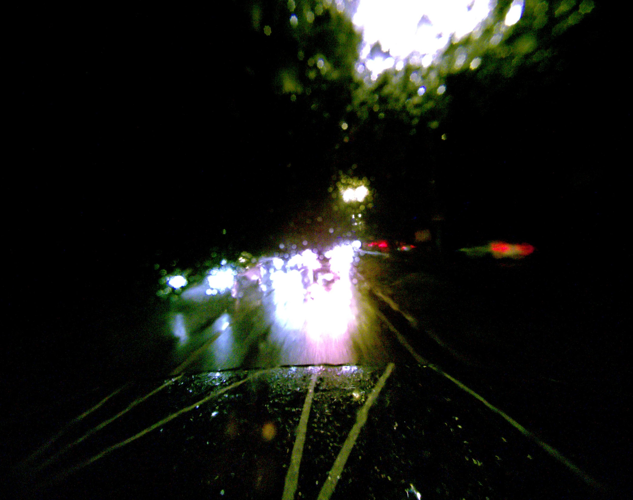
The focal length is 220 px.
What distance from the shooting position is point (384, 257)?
16.4 metres

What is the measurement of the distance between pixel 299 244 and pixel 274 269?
153 ft

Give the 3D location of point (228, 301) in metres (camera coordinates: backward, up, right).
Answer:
(-7.23, -1.59, -2.91)

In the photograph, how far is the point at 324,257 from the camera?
12005 millimetres

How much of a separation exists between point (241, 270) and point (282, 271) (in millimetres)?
9642

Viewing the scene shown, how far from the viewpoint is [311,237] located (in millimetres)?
77655

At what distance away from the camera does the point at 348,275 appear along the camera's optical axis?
513 inches

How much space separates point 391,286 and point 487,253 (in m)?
11.5

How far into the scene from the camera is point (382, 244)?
65282 millimetres

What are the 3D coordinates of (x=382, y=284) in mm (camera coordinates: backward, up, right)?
(-8814, -1264, 2569)

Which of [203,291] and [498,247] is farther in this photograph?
[498,247]

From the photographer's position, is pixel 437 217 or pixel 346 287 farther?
pixel 346 287

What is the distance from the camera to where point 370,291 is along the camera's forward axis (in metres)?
8.20

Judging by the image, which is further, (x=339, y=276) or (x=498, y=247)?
(x=498, y=247)

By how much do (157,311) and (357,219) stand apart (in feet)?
110

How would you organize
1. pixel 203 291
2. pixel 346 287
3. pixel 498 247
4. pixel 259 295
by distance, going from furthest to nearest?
pixel 498 247 > pixel 346 287 > pixel 259 295 > pixel 203 291

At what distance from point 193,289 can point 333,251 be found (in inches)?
309

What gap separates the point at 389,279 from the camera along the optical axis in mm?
9619

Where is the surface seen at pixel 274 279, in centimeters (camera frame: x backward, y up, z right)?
(-1304, -160, -256)

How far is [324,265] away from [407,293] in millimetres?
5606

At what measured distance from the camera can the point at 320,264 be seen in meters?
12.0

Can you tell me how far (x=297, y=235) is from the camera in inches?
2706

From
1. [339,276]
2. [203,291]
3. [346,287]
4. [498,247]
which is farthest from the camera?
[498,247]
